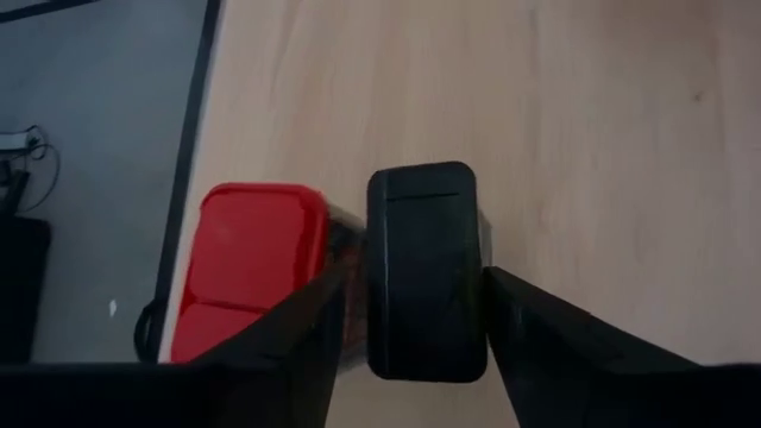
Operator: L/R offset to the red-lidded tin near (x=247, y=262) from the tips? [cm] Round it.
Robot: left 5 centimeters
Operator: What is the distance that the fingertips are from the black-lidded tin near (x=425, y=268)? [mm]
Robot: 11 millimeters
